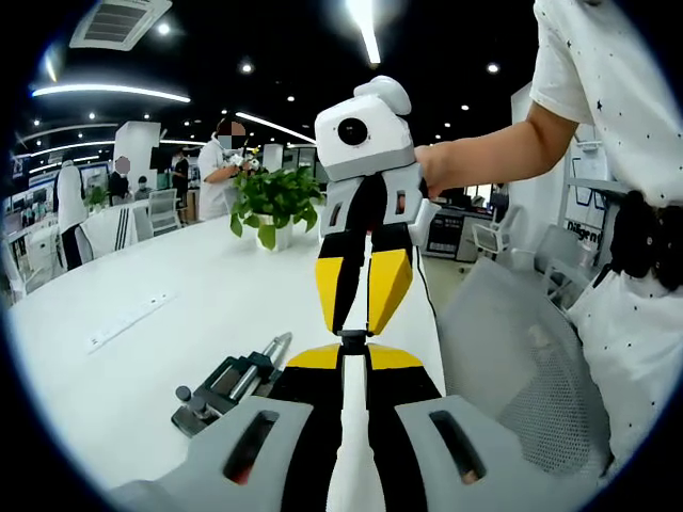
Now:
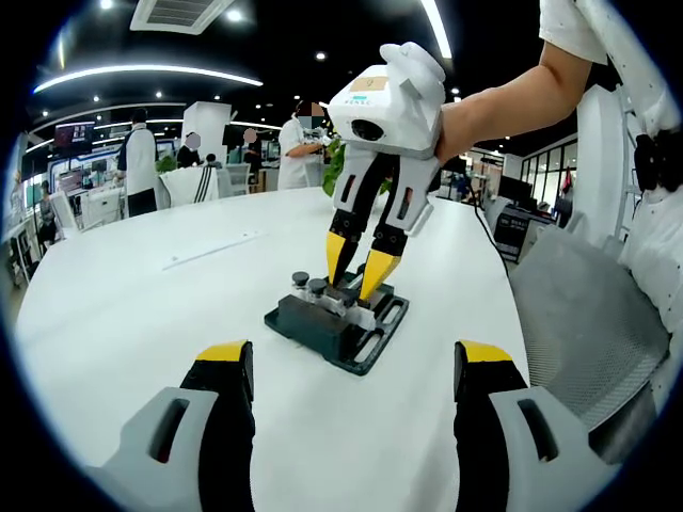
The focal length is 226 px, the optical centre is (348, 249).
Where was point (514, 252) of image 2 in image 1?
[452, 249]
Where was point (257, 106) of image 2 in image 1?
[186, 123]
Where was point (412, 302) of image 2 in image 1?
hidden
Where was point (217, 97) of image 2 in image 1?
[146, 116]
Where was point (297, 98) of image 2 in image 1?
[223, 113]
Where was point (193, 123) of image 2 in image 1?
[124, 144]
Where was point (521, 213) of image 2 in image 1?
[454, 212]
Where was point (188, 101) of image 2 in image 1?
[120, 121]
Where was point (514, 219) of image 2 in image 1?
[448, 218]
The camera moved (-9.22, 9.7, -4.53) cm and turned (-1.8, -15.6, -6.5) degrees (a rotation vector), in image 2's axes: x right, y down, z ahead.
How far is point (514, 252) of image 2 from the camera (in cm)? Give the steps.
Match in image 1: (452, 249)
Lens distortion: too large to triangulate
Depth by eye ≈ 230.4 cm
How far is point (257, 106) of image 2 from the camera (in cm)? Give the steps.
Match in image 1: (186, 123)
Lens distortion: too large to triangulate
Depth by eye ≈ 440.6 cm
